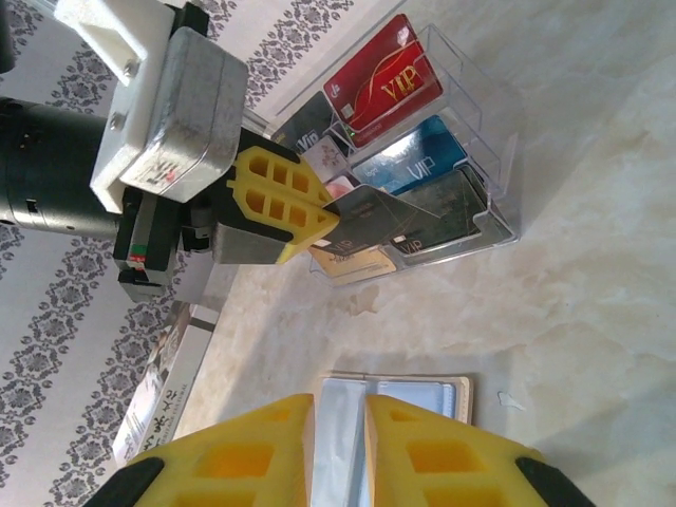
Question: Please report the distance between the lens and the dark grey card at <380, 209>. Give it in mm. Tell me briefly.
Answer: It's about 216 mm away.

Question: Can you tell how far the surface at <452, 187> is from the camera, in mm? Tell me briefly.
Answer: 260 mm.

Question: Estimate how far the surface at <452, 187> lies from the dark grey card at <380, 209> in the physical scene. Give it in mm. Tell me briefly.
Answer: That's roughly 69 mm.

